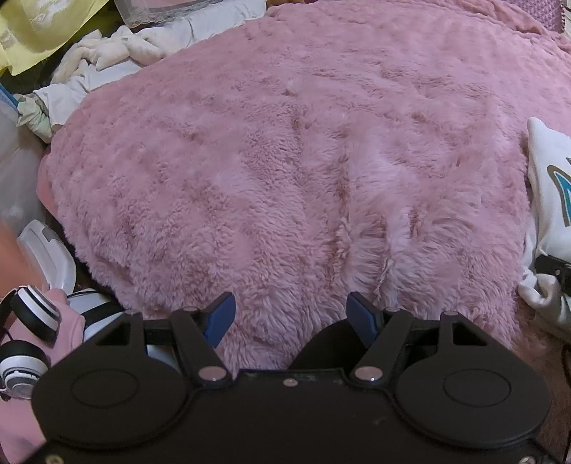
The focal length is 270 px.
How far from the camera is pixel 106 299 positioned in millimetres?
378

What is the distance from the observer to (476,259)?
18.6 centimetres

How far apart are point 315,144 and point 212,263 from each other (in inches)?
6.92

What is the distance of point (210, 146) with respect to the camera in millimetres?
342

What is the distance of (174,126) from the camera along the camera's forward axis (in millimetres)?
397

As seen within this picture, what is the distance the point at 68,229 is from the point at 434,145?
61.6cm

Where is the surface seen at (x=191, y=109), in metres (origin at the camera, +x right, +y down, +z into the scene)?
(-0.185, -0.223, 0.423)

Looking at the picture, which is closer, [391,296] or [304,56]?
[391,296]

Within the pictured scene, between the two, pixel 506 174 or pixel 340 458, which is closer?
pixel 340 458

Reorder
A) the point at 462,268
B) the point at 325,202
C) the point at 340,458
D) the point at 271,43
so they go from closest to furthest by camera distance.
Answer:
the point at 340,458 → the point at 462,268 → the point at 325,202 → the point at 271,43

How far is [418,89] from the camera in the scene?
1.141 ft

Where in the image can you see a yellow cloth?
[39, 28]

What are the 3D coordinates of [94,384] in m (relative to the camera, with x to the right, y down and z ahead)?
(-0.050, 0.038, 0.045)

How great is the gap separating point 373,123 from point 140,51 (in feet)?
3.239

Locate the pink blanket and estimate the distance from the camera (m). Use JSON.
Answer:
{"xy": [285, 160], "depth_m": 0.297}

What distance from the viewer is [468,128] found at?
270 millimetres

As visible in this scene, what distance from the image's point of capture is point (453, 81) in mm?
350

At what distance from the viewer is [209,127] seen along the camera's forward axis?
37.0 centimetres

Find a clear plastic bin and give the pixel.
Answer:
(14, 171)

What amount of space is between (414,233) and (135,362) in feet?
0.683
